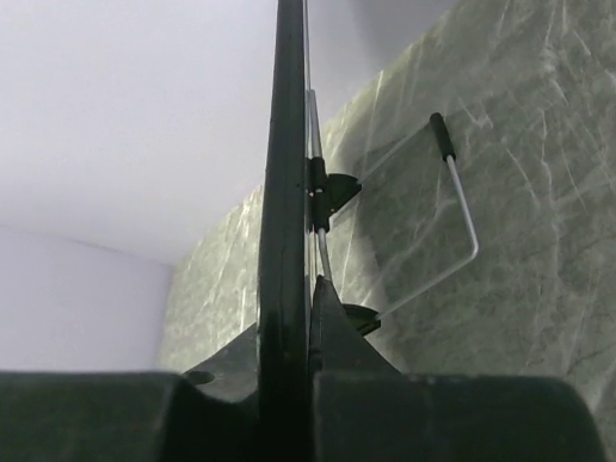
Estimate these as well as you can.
Guess how far the spot at pixel (568, 199) is from the lens. Tell me briefly.
Answer: The spot at pixel (568, 199) is at a depth of 26.5 centimeters.
What distance separates the spot at pixel (227, 451) from the camera? Tell me briefly.
Answer: Along the camera's viewing axis, the spot at pixel (227, 451) is 4.9 centimeters out.
Depth to the spot at pixel (205, 149), please. Tell me briefly.
Answer: The distance from the camera to the spot at pixel (205, 149) is 68.0 centimeters.
distance from camera to the spot at pixel (299, 217)? Tell me briefly.
Answer: The depth of the spot at pixel (299, 217) is 8.2 centimeters.
What is the distance between the camera and the spot at pixel (374, 174)? Tell me briefly.
Answer: The spot at pixel (374, 174) sits 45.8 centimeters from the camera.
